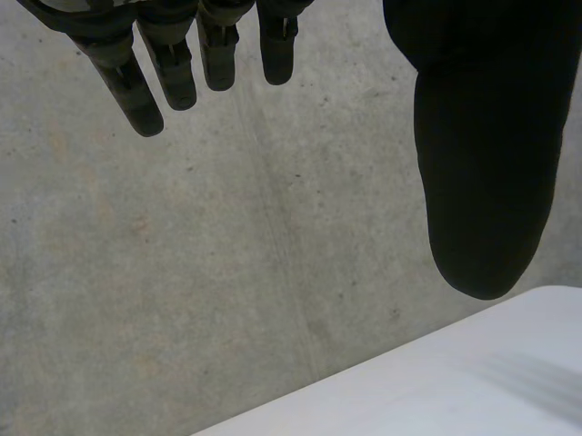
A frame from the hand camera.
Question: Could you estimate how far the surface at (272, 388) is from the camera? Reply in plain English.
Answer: The distance from the camera to the surface at (272, 388) is 71.5 centimeters.

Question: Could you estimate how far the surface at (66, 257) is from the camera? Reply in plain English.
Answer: The distance from the camera to the surface at (66, 257) is 62.8 centimeters.

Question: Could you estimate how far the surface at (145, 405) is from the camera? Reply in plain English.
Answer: The distance from the camera to the surface at (145, 405) is 65.0 centimeters.

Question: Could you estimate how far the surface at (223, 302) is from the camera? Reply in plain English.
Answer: The distance from the camera to the surface at (223, 302) is 69.8 centimeters.

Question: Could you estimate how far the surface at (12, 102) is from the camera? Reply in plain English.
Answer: The distance from the camera to the surface at (12, 102) is 61.5 centimeters.

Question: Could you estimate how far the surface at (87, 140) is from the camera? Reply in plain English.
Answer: The distance from the camera to the surface at (87, 140) is 64.6 centimeters.

